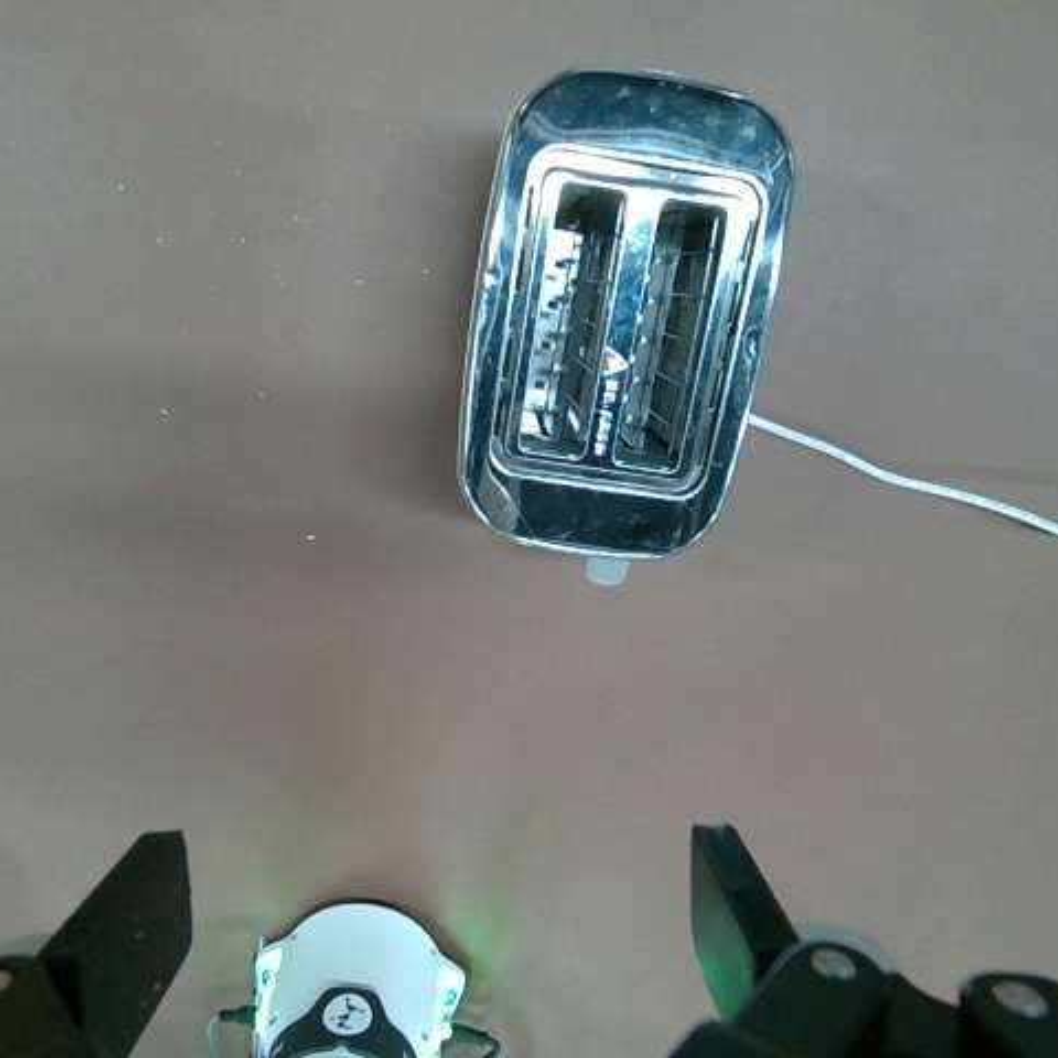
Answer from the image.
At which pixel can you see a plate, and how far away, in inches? I'd need a view that shows the plate, and this one doesn't.
